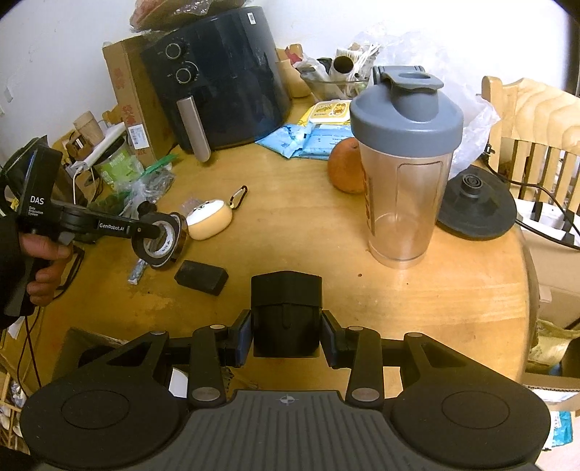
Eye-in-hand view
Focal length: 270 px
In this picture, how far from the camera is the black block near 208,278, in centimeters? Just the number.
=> 31.9
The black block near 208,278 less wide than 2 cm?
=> no
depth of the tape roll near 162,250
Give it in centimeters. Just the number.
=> 33.5
